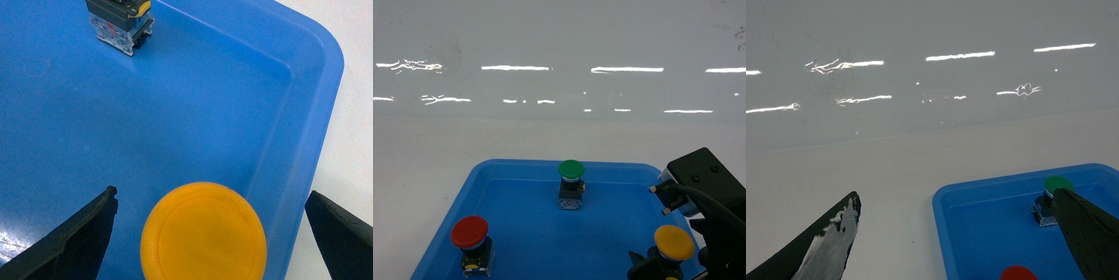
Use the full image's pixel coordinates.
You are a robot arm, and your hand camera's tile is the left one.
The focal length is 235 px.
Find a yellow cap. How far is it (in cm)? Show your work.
Position in the image: (204, 233)
Edge pixels: (142, 230), (263, 230)
Size in the image = 263 − 142 = 121 px
Physical size ≈ 3.8 cm
Depth = focal length × physical size ÷ size in the image = 235 × 3.8 ÷ 121 = 7.4 cm
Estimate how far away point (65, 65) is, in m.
0.17
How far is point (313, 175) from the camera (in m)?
0.13
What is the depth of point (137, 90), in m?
0.17
